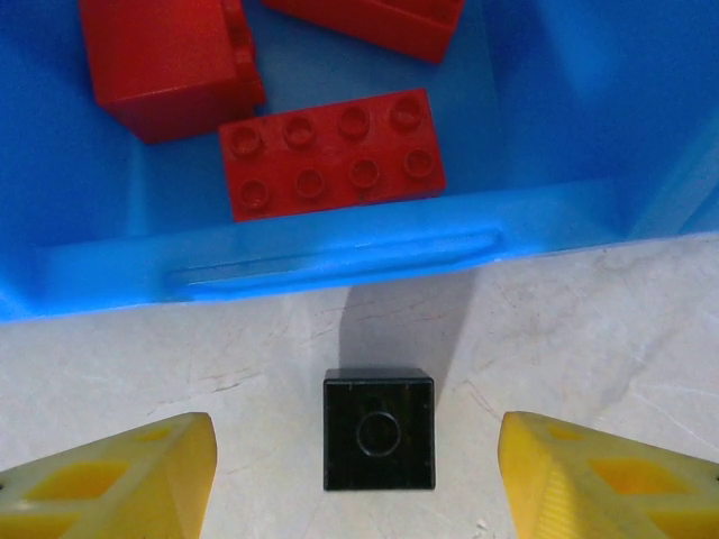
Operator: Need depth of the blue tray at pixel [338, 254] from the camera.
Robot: 0.097 metres
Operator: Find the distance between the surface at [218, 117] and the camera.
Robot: 0.141 metres
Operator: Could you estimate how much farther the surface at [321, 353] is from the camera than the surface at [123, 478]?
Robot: 0.084 metres
